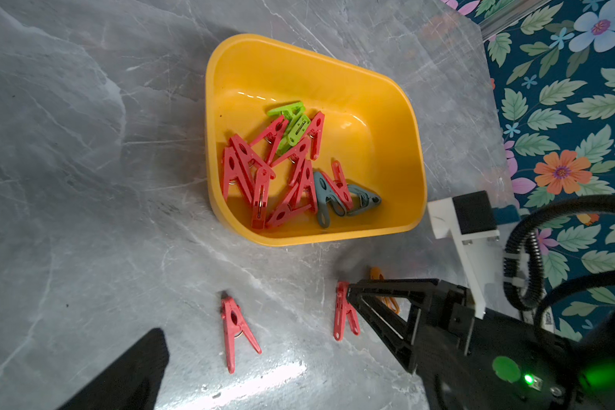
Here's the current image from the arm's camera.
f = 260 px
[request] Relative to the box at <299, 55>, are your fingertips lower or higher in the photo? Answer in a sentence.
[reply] In the photo, the fingertips appear lower than the box at <299, 55>.
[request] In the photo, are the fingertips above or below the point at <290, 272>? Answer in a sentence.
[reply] The fingertips appear below the point at <290, 272> in the photo.
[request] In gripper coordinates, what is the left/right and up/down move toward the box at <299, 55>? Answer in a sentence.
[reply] In the end effector's frame, pointing the fingers straight at the box at <299, 55> calls for a shift of 0.2 centimetres right and 8.8 centimetres up.
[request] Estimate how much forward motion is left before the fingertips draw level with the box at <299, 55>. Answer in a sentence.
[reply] The forward offset of the box at <299, 55> from the gripper's fingertips along the gripper's pointing direction is 20.3 centimetres.
